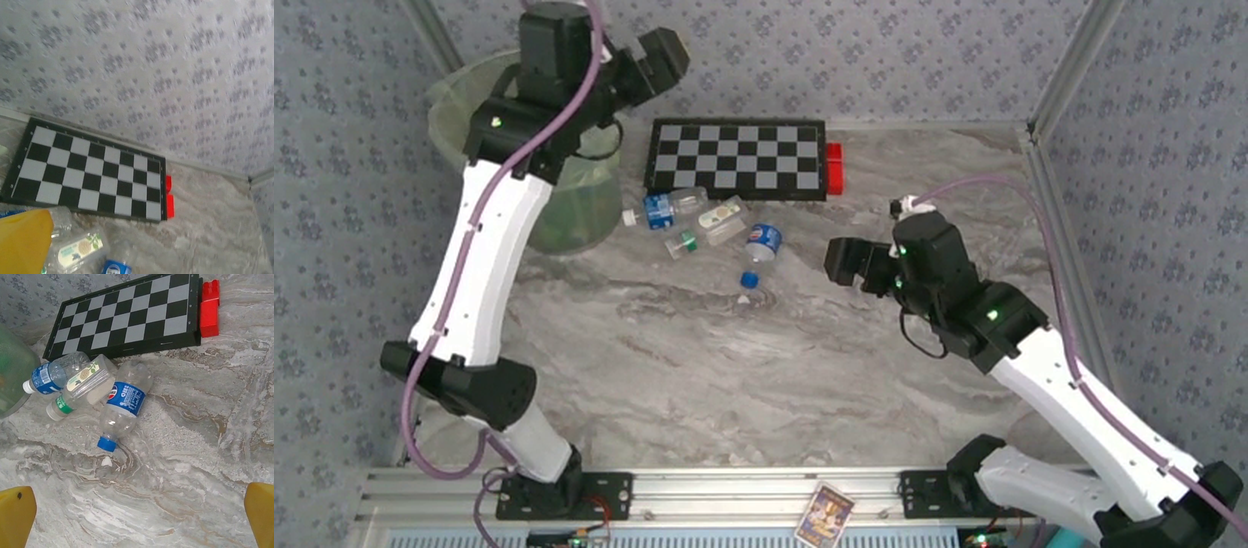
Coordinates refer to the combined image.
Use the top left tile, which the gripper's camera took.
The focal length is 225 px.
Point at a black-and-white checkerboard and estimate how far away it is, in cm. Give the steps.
Position in the image: (89, 177)
Edges: (14, 159), (164, 179)
Apparent span = √((164 - 14)² + (179 - 159)²) = 151 px
Real span ≈ 35.2 cm
Distance = focal length · real span / apparent span = 225 · 35.2 / 151 = 52.5 cm
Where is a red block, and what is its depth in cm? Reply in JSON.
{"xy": [169, 197], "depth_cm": 60.3}
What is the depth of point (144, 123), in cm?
60.4
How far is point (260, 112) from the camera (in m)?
0.590
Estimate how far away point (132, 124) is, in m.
0.606
